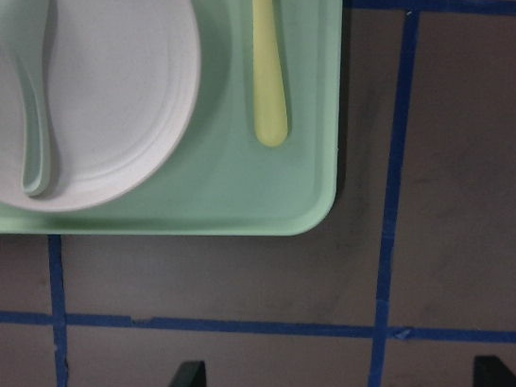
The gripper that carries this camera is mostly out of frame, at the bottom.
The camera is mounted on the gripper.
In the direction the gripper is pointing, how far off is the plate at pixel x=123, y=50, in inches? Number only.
5.6
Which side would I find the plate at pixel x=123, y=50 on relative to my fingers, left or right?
left
